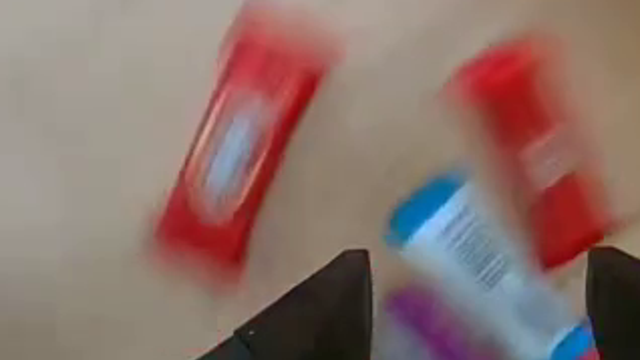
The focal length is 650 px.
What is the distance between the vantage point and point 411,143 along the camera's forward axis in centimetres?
24.8

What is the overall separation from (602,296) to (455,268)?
0.500ft

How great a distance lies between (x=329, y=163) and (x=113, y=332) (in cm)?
10.1

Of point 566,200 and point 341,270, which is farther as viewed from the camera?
point 566,200

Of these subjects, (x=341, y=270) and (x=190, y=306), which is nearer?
(x=341, y=270)

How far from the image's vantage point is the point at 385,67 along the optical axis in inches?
9.58

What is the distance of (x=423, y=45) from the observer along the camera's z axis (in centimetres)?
24.3

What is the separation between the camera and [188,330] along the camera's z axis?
0.257 meters

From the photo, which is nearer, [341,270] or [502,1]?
[341,270]

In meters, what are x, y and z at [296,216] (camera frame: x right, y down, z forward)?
(-0.008, 0.014, 0.251)

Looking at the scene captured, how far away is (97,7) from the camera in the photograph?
0.237 meters

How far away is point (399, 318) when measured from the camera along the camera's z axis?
252mm

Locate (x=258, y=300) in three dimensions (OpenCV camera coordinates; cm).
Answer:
(-2.2, 4.6, 25.6)

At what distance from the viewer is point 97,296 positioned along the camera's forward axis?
0.830 ft

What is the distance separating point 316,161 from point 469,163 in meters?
0.059

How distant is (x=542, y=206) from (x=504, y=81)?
0.171ft

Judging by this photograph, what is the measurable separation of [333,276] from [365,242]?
0.527 feet

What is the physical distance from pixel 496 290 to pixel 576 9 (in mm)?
114

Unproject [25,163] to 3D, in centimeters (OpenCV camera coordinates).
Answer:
(-10.2, -0.6, 24.4)

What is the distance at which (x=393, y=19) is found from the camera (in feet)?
0.789

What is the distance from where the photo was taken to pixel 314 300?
0.276ft
